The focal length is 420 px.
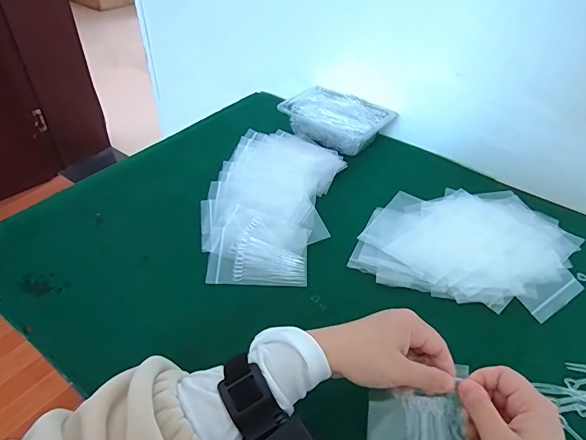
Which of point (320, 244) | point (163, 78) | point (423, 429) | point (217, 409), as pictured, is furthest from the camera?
point (163, 78)

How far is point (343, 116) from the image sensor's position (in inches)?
27.59

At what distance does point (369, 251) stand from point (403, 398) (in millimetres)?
213

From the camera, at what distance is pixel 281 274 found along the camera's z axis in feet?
1.664

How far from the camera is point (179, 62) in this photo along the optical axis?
111.0 centimetres

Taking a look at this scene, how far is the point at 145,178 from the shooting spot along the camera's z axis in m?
0.667

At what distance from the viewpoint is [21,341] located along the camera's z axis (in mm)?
1185

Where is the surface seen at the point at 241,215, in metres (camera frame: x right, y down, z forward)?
(-0.069, -0.006, 0.559)

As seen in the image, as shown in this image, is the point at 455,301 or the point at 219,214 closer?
the point at 455,301

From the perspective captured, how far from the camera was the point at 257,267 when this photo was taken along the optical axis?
51.3cm

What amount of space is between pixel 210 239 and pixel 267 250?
7.6cm

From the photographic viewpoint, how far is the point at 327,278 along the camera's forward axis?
1.659ft

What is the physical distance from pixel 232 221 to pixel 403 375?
0.298m

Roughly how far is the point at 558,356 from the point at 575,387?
0.034m

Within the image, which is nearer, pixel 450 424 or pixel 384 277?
pixel 450 424

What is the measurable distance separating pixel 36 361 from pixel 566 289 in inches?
52.00

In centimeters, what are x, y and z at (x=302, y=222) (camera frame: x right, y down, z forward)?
(1.2, 0.4, 55.8)

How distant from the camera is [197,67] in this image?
3.734 feet

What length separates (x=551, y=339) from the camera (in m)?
0.453

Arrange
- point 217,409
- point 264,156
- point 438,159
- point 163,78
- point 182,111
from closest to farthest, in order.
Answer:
1. point 217,409
2. point 264,156
3. point 438,159
4. point 163,78
5. point 182,111

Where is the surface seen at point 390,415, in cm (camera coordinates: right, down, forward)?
(8.3, 16.7, 35.6)

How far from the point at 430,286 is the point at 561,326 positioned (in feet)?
0.474
